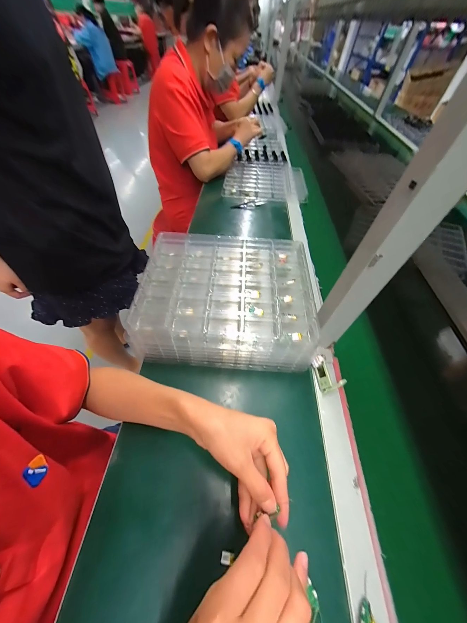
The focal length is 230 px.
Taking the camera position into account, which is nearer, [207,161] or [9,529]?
[9,529]

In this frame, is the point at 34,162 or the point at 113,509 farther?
the point at 34,162

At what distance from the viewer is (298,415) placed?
14.86 inches

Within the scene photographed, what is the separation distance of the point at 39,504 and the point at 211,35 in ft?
3.67

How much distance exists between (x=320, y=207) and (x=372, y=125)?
901 millimetres

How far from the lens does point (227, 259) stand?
0.46 metres

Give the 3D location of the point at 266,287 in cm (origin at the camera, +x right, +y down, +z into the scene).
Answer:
(5.9, -4.0, 41.1)

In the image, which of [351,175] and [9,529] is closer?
[9,529]

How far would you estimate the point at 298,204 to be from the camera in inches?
30.72

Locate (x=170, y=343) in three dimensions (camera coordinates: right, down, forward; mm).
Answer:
(-95, 51, 340)

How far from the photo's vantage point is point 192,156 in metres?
0.78

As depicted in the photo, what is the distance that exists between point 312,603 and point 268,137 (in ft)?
4.98

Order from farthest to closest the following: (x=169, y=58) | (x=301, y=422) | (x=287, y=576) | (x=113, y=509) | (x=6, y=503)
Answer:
1. (x=169, y=58)
2. (x=301, y=422)
3. (x=113, y=509)
4. (x=6, y=503)
5. (x=287, y=576)

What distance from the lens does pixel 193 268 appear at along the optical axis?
44.2cm

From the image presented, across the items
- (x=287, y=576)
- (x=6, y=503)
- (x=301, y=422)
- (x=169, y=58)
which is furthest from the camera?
(x=169, y=58)

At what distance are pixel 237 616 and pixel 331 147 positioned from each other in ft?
4.70

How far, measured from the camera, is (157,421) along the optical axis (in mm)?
277

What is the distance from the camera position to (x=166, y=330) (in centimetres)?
33.3

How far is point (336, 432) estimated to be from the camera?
13.66 inches

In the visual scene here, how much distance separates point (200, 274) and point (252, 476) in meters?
0.33

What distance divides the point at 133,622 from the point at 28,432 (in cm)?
23.3

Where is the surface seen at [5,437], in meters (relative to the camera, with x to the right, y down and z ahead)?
(-0.205, 0.114, 0.191)

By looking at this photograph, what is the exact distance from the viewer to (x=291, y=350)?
35.3 cm
